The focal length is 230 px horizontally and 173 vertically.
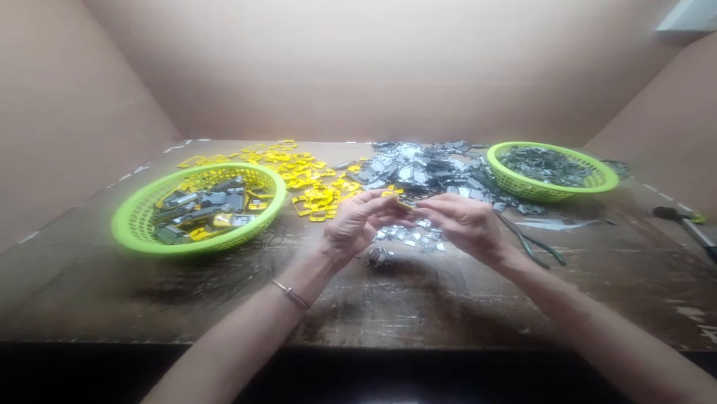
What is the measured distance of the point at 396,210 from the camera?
0.31 metres

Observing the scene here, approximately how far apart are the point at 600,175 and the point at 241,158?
80.0 centimetres

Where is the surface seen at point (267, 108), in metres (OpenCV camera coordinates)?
(-0.249, -0.341, 0.619)

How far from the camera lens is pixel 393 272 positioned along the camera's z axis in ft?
1.11

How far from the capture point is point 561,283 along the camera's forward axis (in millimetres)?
222

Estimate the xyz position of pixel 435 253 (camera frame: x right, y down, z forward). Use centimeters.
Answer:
(12.2, 10.7, 36.4)

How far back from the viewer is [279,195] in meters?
0.36

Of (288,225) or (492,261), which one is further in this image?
(288,225)

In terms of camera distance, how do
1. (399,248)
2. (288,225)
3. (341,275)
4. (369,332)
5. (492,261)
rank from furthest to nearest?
(288,225) → (399,248) → (341,275) → (369,332) → (492,261)

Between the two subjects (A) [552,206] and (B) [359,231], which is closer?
(B) [359,231]

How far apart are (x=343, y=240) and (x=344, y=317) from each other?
0.14 m

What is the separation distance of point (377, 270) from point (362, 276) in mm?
24

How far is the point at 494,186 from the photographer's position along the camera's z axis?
1.574 ft

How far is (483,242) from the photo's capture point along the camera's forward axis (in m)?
0.23

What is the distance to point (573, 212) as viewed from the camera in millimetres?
430

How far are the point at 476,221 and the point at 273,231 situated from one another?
0.32 metres

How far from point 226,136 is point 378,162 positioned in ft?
1.56

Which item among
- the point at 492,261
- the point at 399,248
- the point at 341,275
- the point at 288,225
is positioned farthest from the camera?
the point at 288,225

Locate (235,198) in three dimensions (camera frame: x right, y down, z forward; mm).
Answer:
(-198, -9, 379)

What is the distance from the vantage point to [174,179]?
0.41m

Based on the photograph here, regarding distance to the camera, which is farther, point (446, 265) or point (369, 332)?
point (446, 265)

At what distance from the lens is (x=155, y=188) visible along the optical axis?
390mm

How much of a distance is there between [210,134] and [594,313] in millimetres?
878
